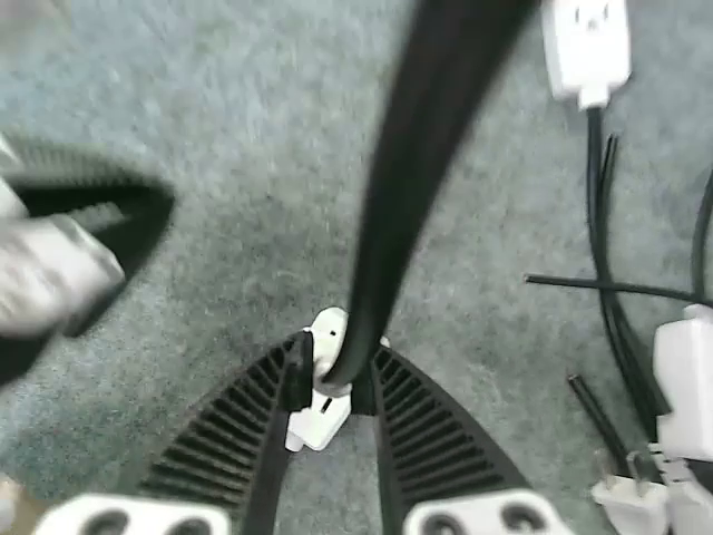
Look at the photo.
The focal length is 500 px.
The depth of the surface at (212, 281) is 22.0cm.
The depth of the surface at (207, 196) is 22.8cm.
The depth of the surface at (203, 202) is 22.8cm.
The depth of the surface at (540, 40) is 23.6cm.
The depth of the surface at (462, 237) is 21.9cm.
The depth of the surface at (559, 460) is 20.0cm.
